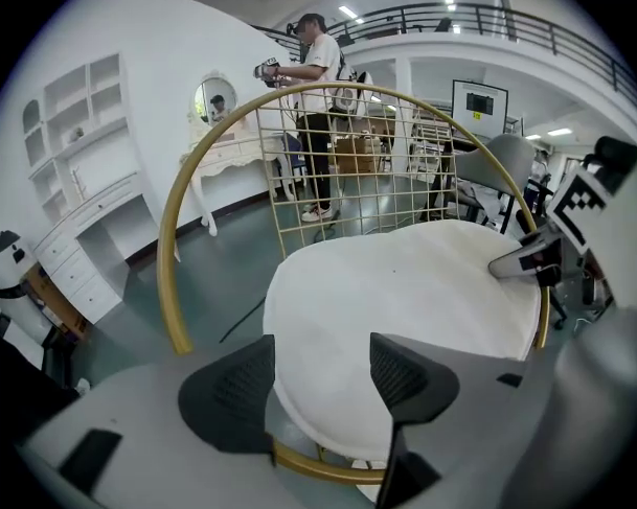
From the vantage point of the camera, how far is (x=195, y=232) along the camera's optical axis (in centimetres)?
138.4

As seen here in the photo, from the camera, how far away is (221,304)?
71.7 cm

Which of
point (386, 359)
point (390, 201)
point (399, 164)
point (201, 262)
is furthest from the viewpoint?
point (399, 164)

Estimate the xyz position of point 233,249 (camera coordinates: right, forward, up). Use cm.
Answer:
(-63.2, 110.2, 4.2)

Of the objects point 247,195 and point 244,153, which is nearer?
point 244,153

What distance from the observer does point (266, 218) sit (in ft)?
4.802

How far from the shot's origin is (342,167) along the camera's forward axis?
3.425 metres

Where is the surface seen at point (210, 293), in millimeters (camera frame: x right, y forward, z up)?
(-608, 780, -215)

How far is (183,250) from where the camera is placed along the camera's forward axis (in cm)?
114.3

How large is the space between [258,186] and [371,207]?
1366 millimetres

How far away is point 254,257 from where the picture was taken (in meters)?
1.012

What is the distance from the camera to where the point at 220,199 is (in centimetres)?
153.9

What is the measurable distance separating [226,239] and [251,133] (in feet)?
3.976

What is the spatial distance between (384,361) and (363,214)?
4.887 feet

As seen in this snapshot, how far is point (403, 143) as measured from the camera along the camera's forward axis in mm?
2213

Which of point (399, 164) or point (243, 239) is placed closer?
point (243, 239)

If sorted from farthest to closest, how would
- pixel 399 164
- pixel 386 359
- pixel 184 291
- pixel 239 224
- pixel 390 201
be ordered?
1. pixel 399 164
2. pixel 390 201
3. pixel 239 224
4. pixel 184 291
5. pixel 386 359

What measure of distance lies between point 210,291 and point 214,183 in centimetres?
125.3

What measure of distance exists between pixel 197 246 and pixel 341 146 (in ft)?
11.298

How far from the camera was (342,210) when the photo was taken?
1.538m

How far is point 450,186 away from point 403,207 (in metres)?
0.900

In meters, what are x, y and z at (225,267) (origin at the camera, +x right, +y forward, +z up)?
(-0.610, 0.951, -0.080)

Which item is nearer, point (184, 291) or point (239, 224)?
point (184, 291)
